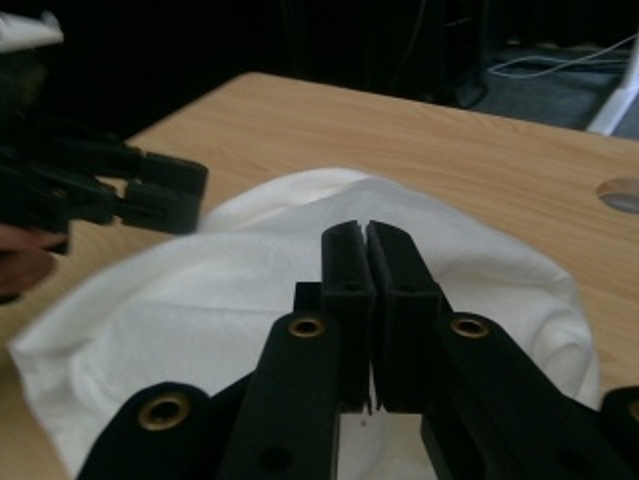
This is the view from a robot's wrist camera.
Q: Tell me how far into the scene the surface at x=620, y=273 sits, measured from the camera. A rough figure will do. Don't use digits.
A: Thirty centimetres.
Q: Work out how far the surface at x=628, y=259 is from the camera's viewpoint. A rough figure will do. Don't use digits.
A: Thirty-one centimetres.
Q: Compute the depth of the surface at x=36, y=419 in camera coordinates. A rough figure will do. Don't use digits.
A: Twenty-eight centimetres.
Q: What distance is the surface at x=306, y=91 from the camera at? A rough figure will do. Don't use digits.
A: Sixty-one centimetres.
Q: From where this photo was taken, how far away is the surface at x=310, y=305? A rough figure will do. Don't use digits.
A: Nine centimetres.
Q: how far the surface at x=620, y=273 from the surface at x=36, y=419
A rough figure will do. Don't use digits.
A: Forty centimetres.
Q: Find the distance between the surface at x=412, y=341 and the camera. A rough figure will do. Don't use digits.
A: Eight centimetres.
